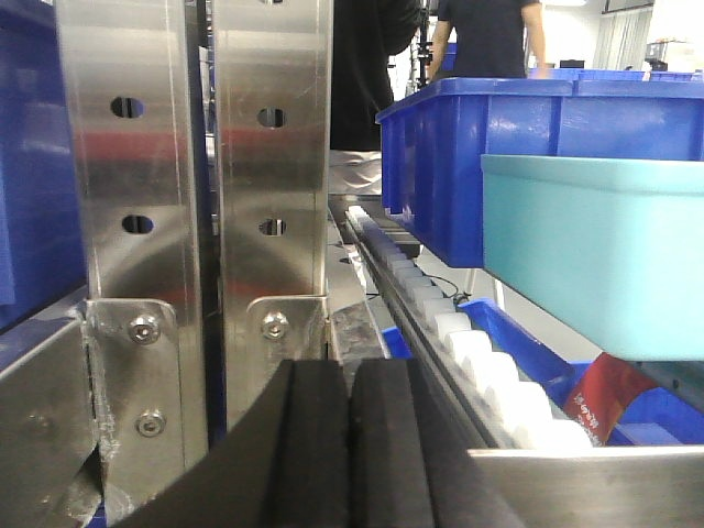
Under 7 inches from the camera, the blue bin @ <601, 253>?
No
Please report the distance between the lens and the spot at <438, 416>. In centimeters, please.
About 9.2 centimeters from the camera.
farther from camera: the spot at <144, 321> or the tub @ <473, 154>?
I think the tub @ <473, 154>.
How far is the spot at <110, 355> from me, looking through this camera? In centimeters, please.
The spot at <110, 355> sits about 26.1 centimeters away.
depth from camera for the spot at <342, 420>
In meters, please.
Depth: 0.092 meters.
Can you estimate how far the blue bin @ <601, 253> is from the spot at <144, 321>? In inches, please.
Straight line: 9.6 inches.
